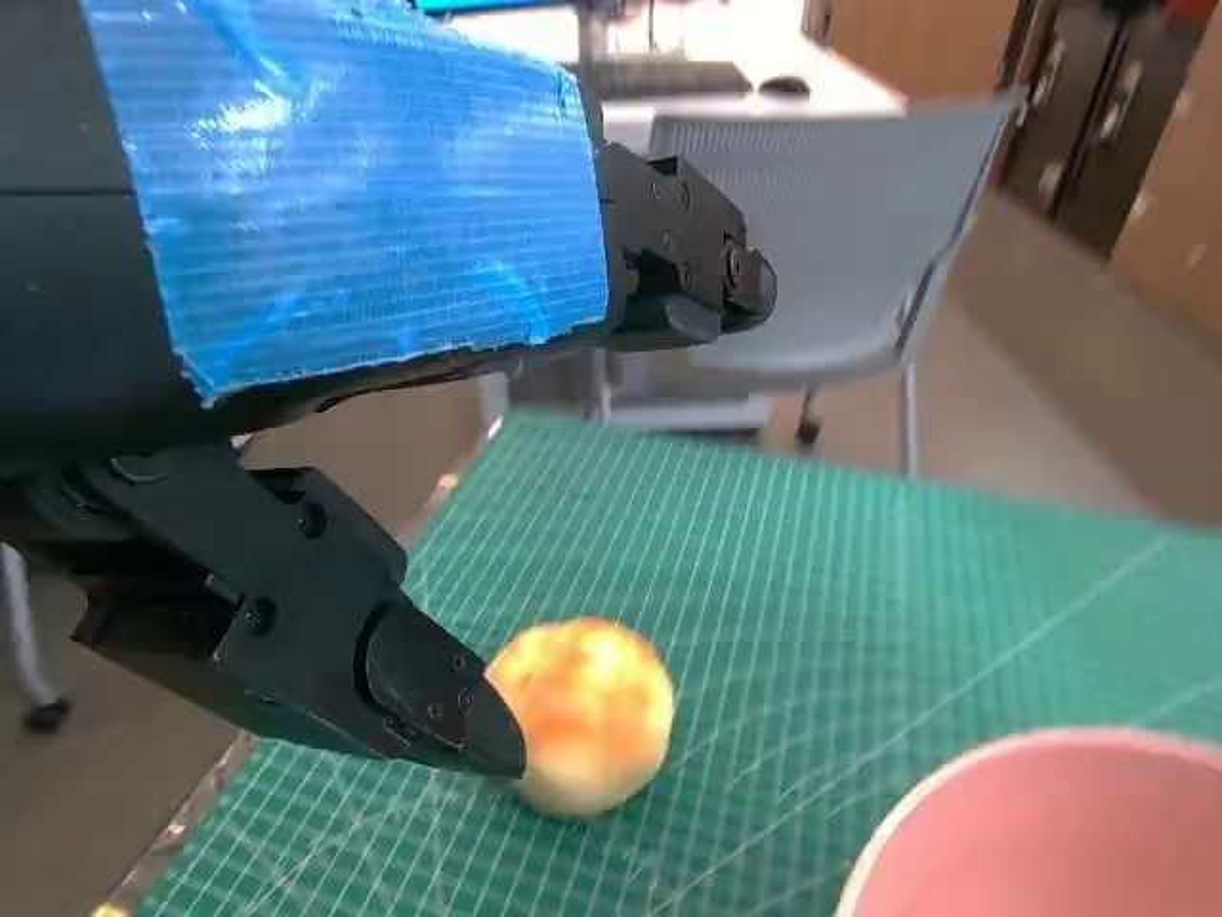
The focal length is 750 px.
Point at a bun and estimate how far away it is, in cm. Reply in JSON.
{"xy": [587, 713], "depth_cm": 27.4}
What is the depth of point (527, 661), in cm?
29.4
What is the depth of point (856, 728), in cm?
32.0
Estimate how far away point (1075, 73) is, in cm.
261.6
